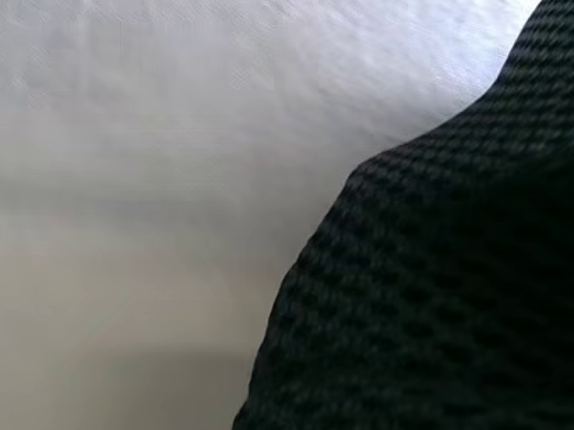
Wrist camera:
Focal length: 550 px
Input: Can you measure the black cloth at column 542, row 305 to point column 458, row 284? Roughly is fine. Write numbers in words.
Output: One centimetre.
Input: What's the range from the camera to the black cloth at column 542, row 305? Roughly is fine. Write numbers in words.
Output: Six centimetres.
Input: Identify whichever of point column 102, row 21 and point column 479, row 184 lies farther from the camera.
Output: Point column 102, row 21.
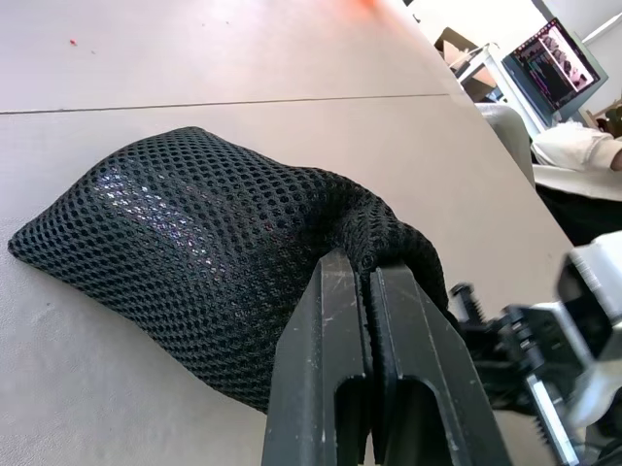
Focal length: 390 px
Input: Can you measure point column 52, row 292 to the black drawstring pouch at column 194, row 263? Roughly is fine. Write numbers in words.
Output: Eight centimetres.
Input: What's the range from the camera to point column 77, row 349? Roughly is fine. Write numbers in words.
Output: Fifteen centimetres.
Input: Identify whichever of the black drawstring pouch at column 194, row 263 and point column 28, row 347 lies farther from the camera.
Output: Point column 28, row 347.
